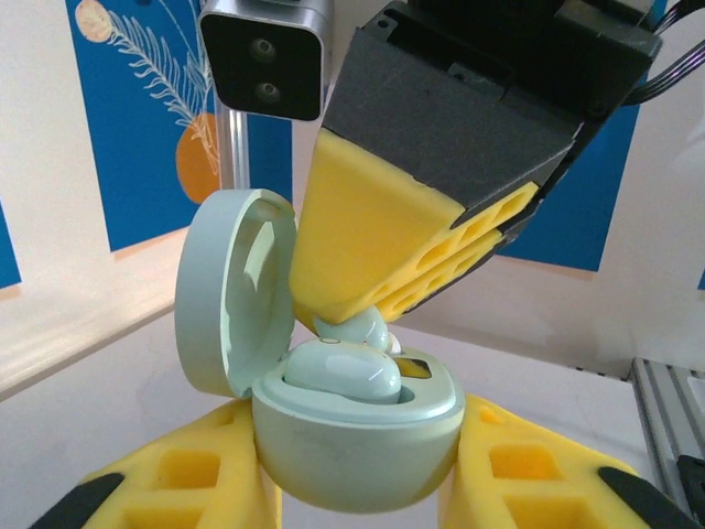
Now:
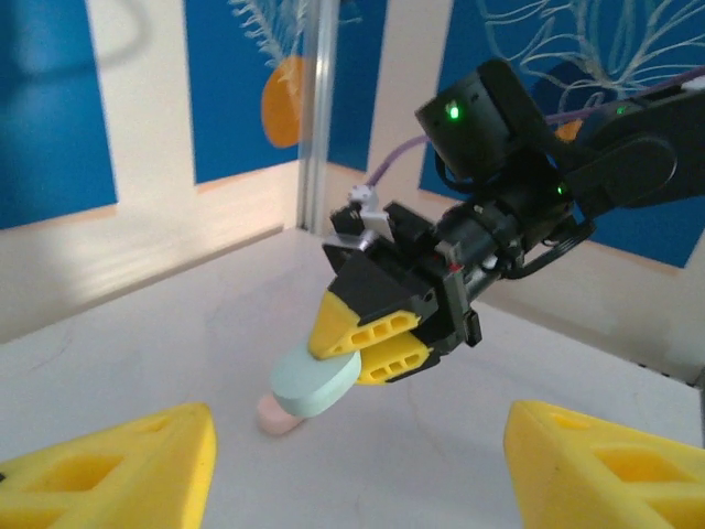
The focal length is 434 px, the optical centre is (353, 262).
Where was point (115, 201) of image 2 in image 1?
[17, 280]
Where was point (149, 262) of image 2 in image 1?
[65, 342]
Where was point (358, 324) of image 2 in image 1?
moved
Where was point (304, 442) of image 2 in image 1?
hidden
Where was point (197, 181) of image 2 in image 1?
[113, 248]
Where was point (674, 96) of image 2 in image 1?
moved
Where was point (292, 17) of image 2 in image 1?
[197, 77]
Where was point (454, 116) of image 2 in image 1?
moved
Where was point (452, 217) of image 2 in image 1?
moved
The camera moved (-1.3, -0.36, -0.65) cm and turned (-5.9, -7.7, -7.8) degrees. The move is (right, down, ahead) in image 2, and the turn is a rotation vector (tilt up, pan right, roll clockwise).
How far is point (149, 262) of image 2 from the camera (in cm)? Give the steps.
Same point in image 1: (65, 342)
Lens distortion: small
Corrected for the turn = (65, 342) rotated by (5.9, 7.7, 7.8) degrees = (140, 260)
Shift in x = 140 - 149 = -9 px, too small to triangulate
Estimated depth: about 65.7 cm
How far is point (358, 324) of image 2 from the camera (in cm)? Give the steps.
Same point in image 1: it moved, so can't triangulate
Estimated depth: about 24.1 cm
